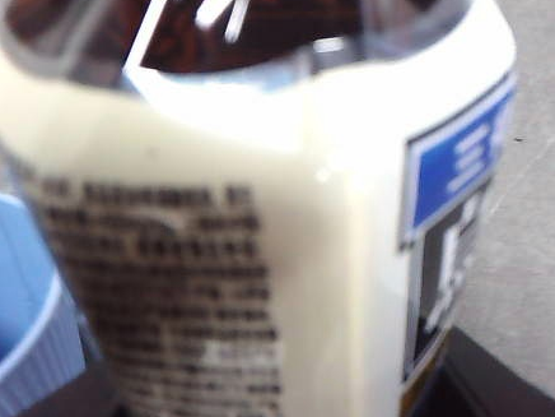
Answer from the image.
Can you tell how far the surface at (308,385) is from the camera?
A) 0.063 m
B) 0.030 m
A
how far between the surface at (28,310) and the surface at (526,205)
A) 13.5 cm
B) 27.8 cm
B
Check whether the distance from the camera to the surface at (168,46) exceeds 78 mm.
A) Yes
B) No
B
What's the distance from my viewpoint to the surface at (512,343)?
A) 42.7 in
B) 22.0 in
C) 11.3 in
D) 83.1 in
C
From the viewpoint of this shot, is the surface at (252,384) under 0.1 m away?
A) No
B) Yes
B
